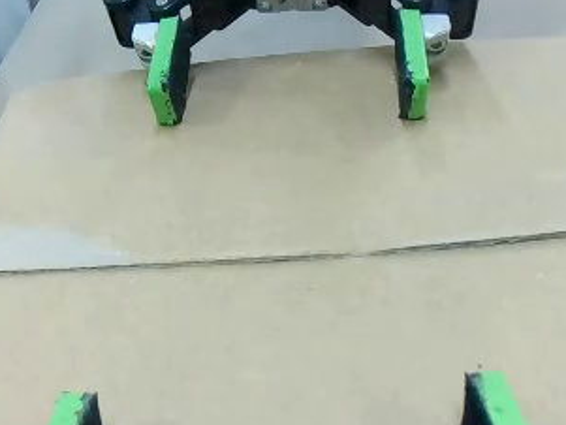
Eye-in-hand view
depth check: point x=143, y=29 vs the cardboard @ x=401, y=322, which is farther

point x=143, y=29

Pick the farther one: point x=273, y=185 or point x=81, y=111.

point x=81, y=111

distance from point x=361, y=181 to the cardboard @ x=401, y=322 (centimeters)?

6.0 cm

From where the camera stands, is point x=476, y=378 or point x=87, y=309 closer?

point x=476, y=378

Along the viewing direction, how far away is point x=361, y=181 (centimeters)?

22.5 cm

